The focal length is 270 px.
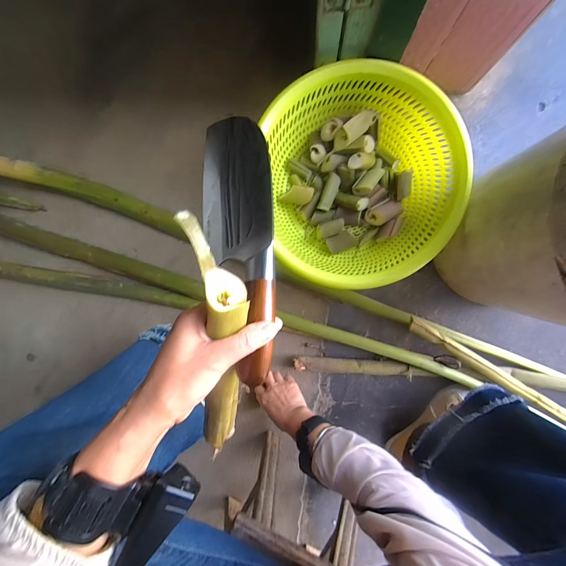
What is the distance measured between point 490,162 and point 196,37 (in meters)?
0.670

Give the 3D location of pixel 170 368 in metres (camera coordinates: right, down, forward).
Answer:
(-0.083, 0.063, 0.203)

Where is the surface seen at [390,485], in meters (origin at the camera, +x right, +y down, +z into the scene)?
(0.119, 0.224, 0.303)

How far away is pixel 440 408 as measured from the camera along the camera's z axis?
55.2cm

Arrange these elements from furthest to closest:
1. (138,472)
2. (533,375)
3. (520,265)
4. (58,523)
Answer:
(533,375) > (520,265) > (138,472) > (58,523)

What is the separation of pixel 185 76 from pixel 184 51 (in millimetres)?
47

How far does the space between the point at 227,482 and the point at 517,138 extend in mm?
987

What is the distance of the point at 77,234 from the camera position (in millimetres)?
669

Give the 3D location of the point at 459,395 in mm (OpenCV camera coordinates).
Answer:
(358, 228, 559)

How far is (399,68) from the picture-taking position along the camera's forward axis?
0.431 m

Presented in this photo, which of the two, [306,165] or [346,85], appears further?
[306,165]

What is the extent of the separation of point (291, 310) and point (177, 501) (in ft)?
1.411

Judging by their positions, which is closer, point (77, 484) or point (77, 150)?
point (77, 484)

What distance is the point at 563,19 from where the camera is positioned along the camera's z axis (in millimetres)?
557

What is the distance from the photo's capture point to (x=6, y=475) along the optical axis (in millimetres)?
239

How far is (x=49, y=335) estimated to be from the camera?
2.223 ft

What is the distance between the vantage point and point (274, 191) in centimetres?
56.8

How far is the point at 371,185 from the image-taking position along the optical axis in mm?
540

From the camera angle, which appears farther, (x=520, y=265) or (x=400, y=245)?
(x=400, y=245)

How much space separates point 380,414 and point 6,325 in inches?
36.49

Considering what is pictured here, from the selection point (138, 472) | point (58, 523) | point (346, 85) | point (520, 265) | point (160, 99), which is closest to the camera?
point (58, 523)

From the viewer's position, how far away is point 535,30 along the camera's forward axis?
1.798 ft

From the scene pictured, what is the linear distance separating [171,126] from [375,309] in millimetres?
597
